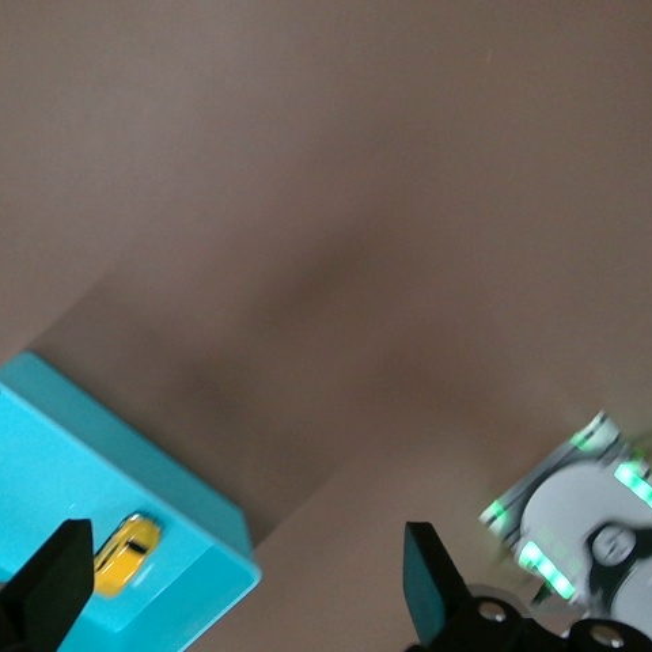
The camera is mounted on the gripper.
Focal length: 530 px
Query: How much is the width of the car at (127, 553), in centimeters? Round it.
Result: 5 centimeters
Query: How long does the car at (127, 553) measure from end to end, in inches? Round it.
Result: 4 inches
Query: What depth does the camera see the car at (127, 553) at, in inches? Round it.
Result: 22 inches
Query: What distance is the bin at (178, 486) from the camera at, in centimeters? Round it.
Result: 53 centimeters
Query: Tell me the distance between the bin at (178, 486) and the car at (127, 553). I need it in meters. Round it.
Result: 0.10 meters
